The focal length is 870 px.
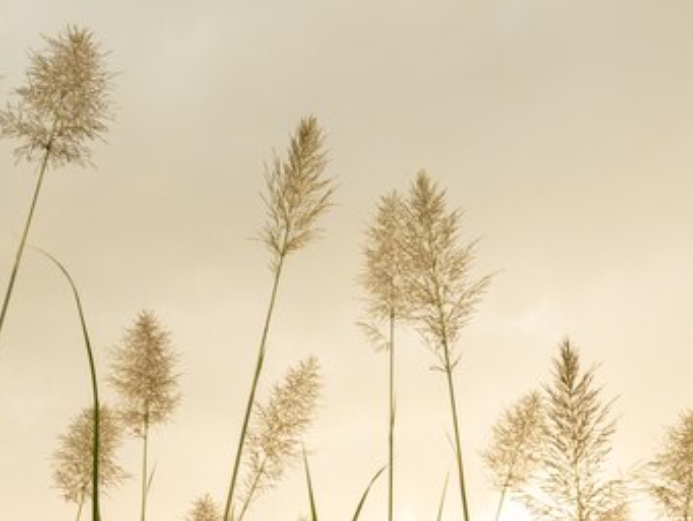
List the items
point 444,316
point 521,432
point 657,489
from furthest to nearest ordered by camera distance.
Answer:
point 657,489, point 521,432, point 444,316

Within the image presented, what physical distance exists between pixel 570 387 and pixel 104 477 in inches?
159

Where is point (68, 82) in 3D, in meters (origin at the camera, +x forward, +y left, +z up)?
(3.83, 1.20, 0.77)

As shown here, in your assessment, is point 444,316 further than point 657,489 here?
No

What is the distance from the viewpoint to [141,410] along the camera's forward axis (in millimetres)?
6540

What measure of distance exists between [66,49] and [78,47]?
0.05m

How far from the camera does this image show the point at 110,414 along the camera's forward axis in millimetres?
6400

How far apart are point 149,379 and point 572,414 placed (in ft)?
10.5

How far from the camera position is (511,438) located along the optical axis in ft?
19.3

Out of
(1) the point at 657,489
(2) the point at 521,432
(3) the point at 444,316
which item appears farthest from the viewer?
(1) the point at 657,489

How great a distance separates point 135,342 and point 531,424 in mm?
3105

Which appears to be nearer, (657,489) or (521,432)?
(521,432)

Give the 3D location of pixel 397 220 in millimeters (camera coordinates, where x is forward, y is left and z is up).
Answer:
(4649, -274, 211)

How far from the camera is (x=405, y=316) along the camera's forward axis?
175 inches

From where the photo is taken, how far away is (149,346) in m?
6.76

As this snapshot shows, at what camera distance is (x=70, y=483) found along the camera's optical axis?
7868mm

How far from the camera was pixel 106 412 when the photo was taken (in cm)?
619

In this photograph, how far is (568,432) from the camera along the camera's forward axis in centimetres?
503

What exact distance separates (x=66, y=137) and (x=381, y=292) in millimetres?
1792

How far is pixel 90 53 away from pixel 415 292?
191cm

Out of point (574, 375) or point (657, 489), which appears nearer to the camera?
point (574, 375)

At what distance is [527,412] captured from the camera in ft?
19.5

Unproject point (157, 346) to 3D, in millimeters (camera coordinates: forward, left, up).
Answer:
(6764, 1449, -665)
